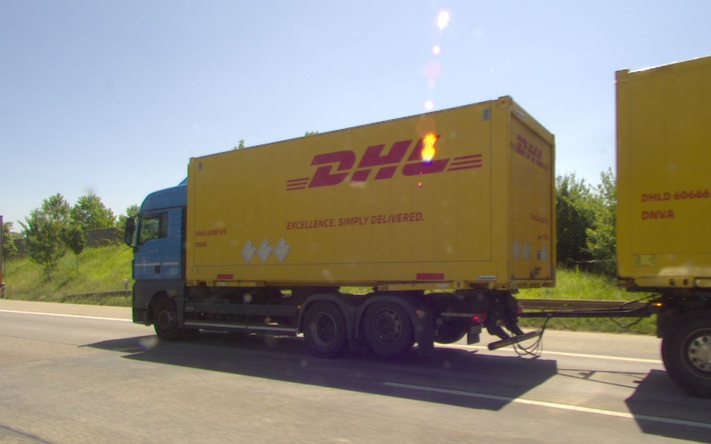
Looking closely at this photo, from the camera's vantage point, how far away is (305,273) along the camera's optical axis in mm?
9545

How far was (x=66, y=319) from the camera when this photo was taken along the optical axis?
1823 cm

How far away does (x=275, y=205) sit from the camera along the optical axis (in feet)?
33.2

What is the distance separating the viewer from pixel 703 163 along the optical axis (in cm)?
581

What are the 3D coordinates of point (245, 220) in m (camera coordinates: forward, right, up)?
(10.61, -2.20, 0.01)

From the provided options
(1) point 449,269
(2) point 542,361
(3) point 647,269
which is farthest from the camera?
(2) point 542,361

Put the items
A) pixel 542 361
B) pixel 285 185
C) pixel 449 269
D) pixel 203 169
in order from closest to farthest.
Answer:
pixel 449 269, pixel 542 361, pixel 285 185, pixel 203 169

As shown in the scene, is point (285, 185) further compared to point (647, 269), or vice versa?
point (285, 185)

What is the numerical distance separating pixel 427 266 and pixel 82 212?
76.2 metres

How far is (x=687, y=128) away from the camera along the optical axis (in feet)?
19.6

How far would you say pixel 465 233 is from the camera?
7.66 m

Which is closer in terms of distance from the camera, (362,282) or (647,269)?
(647,269)

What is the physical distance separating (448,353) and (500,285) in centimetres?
281

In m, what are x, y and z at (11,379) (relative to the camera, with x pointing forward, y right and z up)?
(7.59, -4.85, -2.17)

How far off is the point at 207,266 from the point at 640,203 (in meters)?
8.50

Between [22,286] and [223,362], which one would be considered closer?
[223,362]

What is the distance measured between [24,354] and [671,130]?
11.5 metres

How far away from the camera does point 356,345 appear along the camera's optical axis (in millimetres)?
8870

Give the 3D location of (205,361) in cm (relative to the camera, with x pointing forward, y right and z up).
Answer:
(894, -257, -233)

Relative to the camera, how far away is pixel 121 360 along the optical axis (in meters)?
9.35

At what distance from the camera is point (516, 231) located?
716 cm

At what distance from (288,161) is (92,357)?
495cm

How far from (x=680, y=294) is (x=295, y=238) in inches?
254
